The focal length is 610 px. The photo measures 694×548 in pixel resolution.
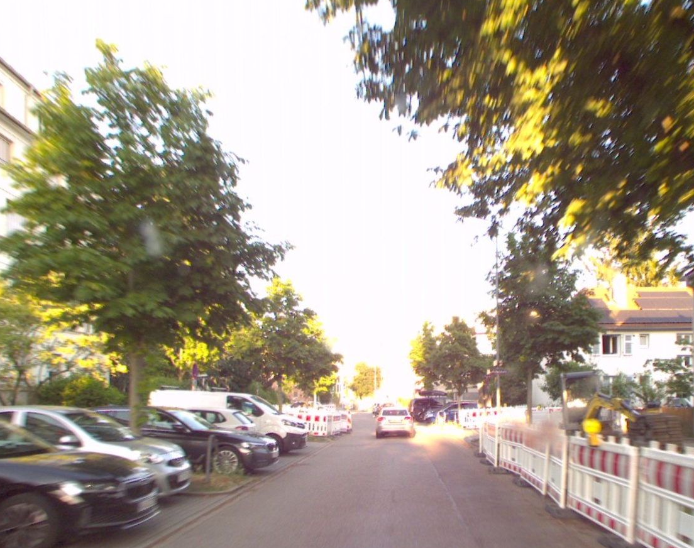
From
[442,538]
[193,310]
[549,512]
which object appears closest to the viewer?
[442,538]

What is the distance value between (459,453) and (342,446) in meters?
5.45

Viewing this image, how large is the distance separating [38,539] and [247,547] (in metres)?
2.09

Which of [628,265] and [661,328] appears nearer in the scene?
[628,265]

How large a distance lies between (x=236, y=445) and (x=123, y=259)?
457 centimetres

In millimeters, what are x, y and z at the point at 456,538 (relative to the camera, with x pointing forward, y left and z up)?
(6244, -1211, -2848)

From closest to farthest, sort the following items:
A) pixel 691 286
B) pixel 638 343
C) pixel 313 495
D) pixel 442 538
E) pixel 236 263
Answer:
pixel 442 538, pixel 691 286, pixel 313 495, pixel 236 263, pixel 638 343

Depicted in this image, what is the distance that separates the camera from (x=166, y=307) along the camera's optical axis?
39.5 ft

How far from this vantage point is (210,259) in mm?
11950

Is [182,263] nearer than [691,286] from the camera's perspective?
No

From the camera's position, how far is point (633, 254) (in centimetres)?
1433

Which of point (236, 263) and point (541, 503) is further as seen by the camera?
point (236, 263)

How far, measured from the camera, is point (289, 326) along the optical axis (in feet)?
86.1

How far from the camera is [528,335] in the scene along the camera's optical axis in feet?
74.1

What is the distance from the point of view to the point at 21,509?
6.19 metres

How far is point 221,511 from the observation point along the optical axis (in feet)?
28.7

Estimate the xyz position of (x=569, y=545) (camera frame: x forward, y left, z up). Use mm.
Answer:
(6213, -2495, -2955)

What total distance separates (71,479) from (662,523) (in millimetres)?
5944

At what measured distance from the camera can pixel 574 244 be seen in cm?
839

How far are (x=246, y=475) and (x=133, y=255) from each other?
15.5 ft

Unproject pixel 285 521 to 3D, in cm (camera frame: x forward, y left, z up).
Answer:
(757, 80, -316)

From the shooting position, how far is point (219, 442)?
490 inches

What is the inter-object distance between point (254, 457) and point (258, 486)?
1385mm
